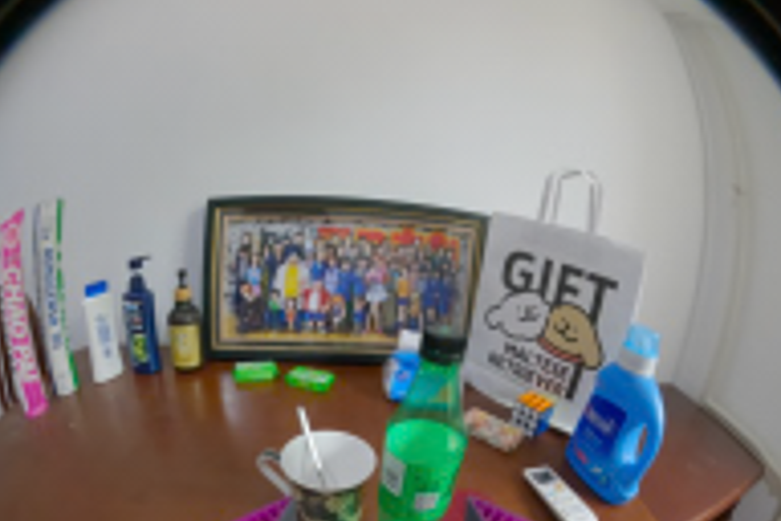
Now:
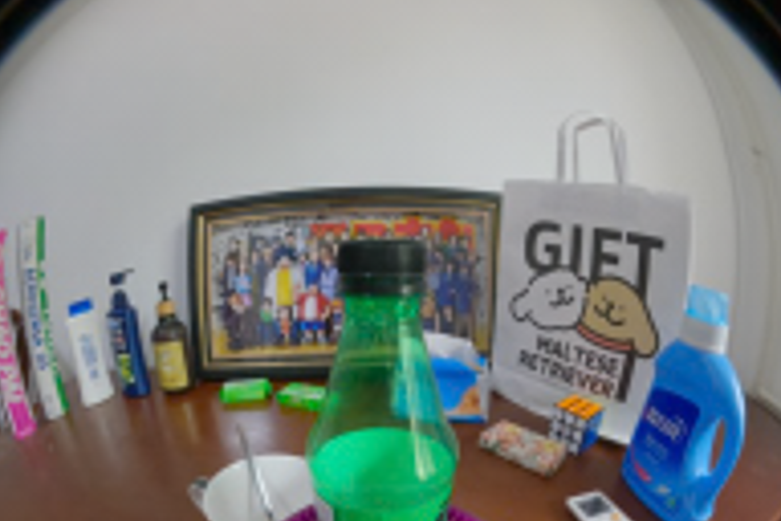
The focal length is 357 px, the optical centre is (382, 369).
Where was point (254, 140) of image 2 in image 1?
[270, 140]
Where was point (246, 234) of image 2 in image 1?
[258, 229]
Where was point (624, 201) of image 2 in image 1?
[590, 246]
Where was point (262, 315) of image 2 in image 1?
[270, 304]
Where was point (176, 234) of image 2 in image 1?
[189, 223]
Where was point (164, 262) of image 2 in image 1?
[176, 249]
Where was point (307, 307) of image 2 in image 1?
[311, 300]
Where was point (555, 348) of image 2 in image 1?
[519, 353]
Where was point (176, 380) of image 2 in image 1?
[190, 360]
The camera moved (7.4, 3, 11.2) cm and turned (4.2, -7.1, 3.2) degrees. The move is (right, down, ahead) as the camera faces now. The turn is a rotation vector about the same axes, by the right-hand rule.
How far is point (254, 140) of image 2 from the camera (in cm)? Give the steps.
In image 1: (270, 140)
Lens distortion: too large to triangulate
Depth by eye ≈ 58.5 cm
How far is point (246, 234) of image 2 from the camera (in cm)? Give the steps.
In image 1: (258, 229)
Lens distortion: too large to triangulate
Depth by eye ≈ 61.5 cm
